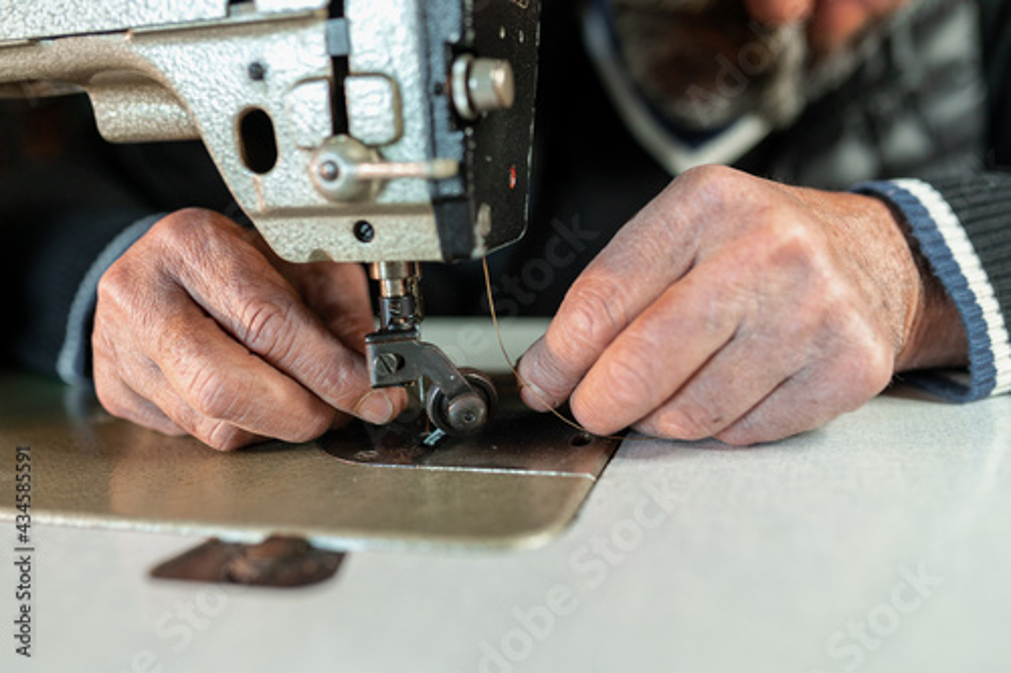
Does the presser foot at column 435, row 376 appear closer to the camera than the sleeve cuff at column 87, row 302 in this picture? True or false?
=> True.
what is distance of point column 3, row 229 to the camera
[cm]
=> 42.1 cm.
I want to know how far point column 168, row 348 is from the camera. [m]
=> 0.290 m.
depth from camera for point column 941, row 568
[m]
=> 0.222 m.
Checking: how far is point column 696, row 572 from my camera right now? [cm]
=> 22.2 cm.
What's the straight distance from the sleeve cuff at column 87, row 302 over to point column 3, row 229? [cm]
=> 7.3 cm.
